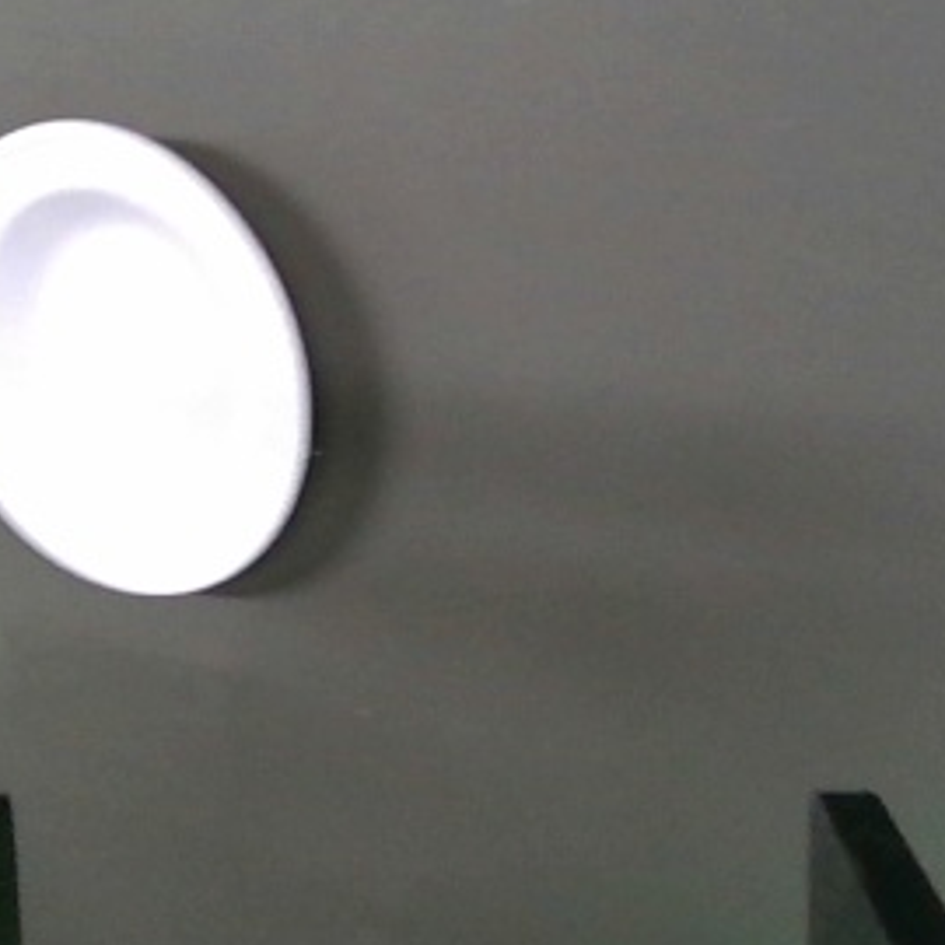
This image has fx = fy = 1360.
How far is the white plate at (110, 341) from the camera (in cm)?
60.3
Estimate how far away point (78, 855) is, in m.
0.76
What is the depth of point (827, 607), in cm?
51.3
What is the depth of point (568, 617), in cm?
56.8
